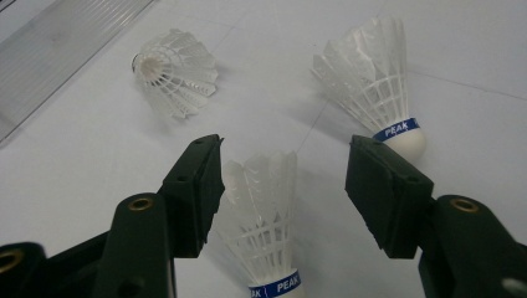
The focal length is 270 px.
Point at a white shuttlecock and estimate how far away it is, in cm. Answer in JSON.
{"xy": [173, 65], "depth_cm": 23.5}
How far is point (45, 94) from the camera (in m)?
0.27
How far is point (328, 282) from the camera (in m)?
0.14
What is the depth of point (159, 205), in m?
0.07
